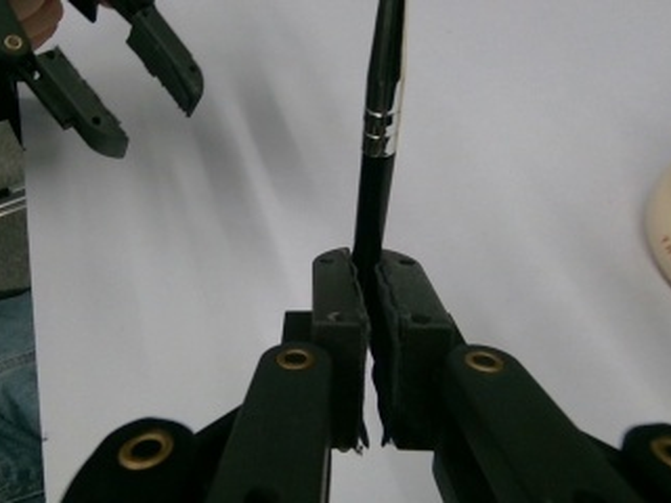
Operator: is there a pen here
Robot: Yes.
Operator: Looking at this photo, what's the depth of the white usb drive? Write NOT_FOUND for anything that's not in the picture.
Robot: NOT_FOUND
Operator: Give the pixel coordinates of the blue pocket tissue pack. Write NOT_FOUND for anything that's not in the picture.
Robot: NOT_FOUND
